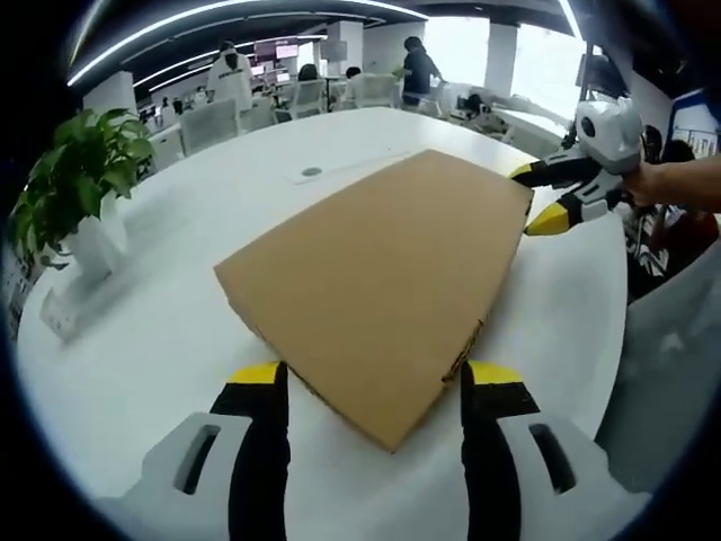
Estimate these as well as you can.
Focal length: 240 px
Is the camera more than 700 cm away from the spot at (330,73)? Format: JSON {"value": false}
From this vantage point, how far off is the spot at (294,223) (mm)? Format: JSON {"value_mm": 163}
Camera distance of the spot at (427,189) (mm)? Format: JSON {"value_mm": 202}
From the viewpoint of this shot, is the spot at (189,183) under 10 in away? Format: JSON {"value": false}
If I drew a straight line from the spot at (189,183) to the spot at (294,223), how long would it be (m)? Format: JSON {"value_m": 0.537}
